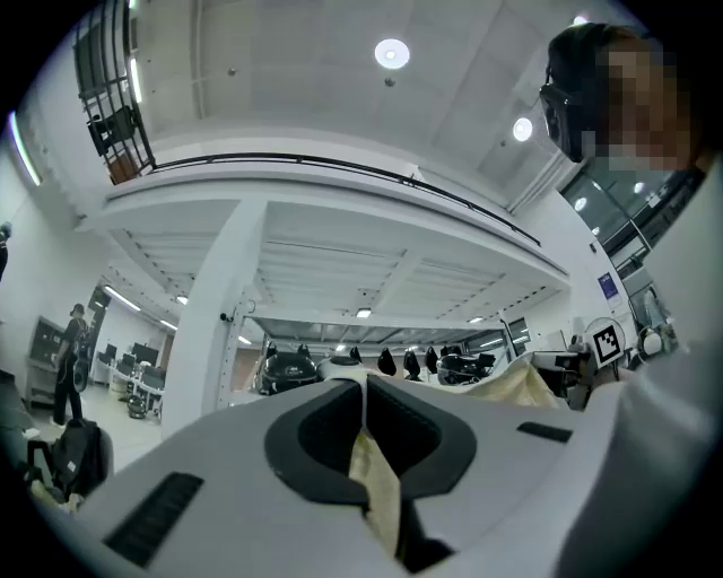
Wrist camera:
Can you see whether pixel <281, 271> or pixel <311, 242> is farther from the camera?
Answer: pixel <281, 271>
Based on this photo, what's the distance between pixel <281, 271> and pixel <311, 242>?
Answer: 0.74 m
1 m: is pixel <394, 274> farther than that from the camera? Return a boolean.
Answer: true
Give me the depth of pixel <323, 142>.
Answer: 2.59 m
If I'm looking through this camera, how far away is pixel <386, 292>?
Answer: 2.54 m
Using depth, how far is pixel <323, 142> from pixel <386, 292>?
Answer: 3.03 m
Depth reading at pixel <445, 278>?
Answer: 2.42 m
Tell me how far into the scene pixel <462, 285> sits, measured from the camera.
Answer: 2.60 m
